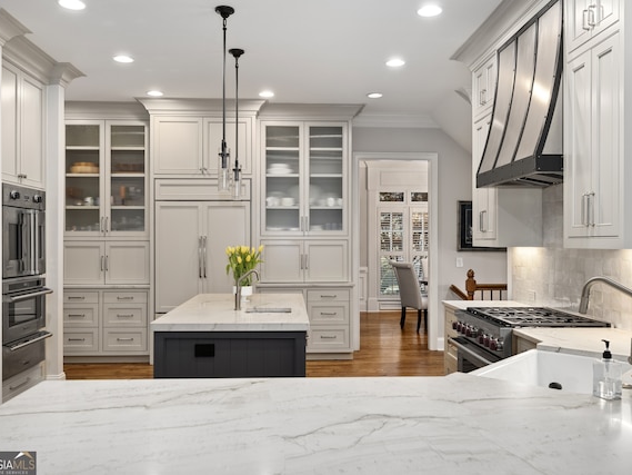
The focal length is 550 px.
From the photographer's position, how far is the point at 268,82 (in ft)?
16.8

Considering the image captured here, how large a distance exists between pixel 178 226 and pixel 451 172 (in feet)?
10.4

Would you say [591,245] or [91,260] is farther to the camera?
[91,260]

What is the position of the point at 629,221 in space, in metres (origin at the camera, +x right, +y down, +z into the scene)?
(1.29, -0.06, 2.26)

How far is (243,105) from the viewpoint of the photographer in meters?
5.84

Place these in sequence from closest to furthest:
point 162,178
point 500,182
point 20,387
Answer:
point 500,182 → point 20,387 → point 162,178

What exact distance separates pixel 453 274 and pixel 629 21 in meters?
4.41

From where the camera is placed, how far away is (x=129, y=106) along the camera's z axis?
19.5 feet

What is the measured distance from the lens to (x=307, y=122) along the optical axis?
238 inches

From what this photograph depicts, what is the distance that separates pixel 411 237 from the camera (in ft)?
32.3

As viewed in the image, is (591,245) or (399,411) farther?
(591,245)

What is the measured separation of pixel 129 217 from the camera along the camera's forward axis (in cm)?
602

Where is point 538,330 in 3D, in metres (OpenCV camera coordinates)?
(1.15, 0.48, 2.83)

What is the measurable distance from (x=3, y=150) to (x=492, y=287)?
4788 millimetres

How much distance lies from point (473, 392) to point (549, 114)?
5.77ft

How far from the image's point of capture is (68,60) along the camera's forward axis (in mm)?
4484

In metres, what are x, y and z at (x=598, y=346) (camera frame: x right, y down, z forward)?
(1.24, 0.48, 2.41)

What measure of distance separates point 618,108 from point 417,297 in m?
5.37

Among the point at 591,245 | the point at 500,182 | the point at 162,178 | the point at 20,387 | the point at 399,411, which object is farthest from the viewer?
the point at 162,178

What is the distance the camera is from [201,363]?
3137 mm

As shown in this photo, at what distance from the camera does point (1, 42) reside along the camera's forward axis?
12.0 feet

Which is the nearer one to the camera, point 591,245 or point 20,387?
point 591,245

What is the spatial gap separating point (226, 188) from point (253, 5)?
44.9 inches
